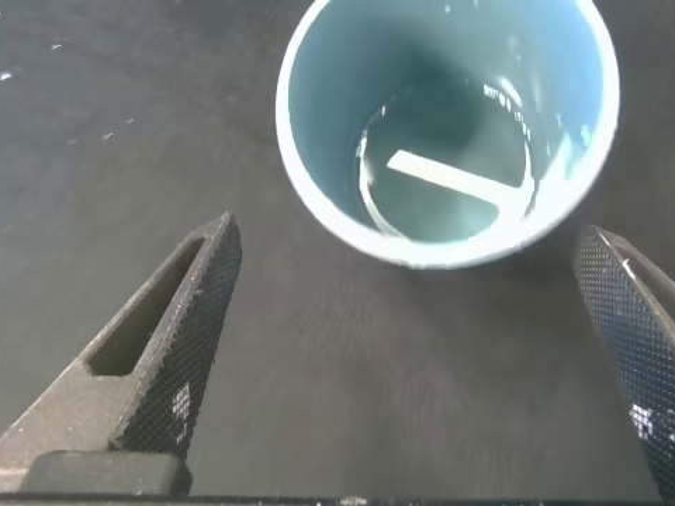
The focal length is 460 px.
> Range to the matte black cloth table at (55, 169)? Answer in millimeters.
~238 mm
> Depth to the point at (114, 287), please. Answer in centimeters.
~22.5 cm
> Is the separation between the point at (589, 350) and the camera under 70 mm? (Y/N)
N
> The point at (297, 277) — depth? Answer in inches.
~8.0 in
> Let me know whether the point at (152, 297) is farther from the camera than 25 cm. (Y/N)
N
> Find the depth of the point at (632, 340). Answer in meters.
~0.096 m
